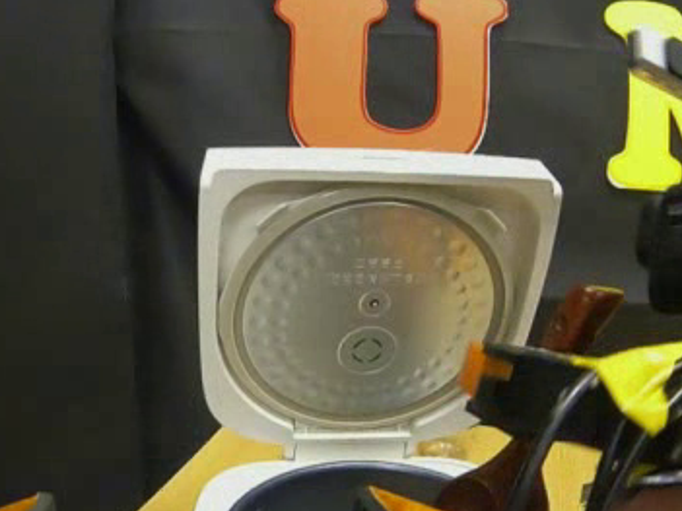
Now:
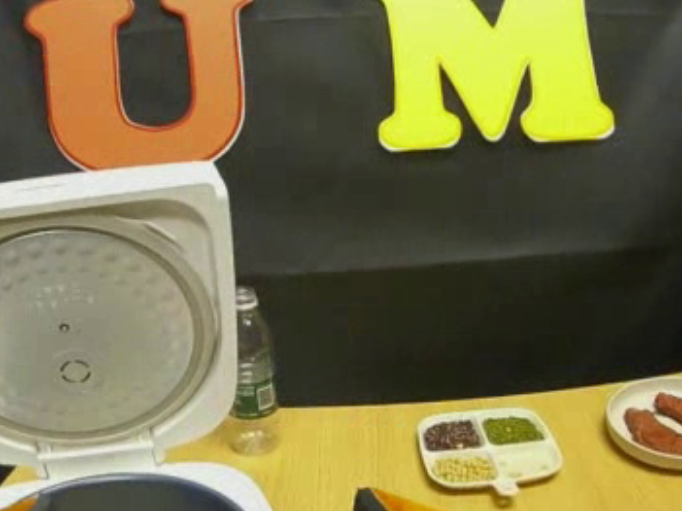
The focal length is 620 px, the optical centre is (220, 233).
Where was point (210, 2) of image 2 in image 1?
[464, 15]
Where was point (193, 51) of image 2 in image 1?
[442, 60]
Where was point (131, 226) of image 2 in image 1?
[467, 210]
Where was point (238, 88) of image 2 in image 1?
[482, 102]
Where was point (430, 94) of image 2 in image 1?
[658, 136]
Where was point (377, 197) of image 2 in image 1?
[597, 229]
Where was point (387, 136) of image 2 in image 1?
[614, 172]
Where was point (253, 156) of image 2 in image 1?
hidden
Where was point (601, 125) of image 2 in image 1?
out of view
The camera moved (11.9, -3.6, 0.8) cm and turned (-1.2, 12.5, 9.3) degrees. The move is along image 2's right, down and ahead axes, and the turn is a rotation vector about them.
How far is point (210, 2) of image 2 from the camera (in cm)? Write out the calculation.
Same point in image 1: (464, 15)
Lens distortion: too large to triangulate
Depth by eye ≈ 78.2 cm
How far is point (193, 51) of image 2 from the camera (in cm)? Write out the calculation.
Same point in image 1: (442, 60)
Lens distortion: too large to triangulate
Depth by eye ≈ 79.4 cm
